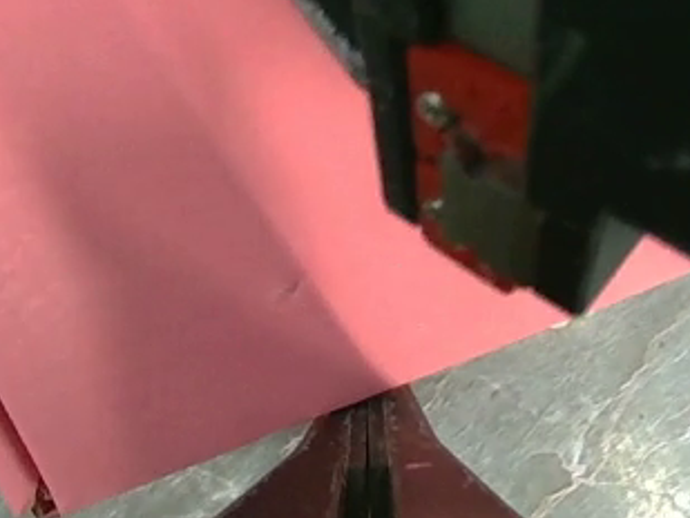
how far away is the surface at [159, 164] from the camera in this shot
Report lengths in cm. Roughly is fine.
approximately 11 centimetres

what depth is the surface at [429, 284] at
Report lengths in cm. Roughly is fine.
approximately 12 centimetres

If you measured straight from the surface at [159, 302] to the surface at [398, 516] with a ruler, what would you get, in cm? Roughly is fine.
approximately 5 centimetres

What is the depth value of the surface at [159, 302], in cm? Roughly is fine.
approximately 12 centimetres

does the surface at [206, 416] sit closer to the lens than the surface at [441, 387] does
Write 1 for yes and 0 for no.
1

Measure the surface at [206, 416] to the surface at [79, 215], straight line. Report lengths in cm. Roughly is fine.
approximately 3 centimetres

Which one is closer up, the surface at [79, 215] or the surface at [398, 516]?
the surface at [398, 516]

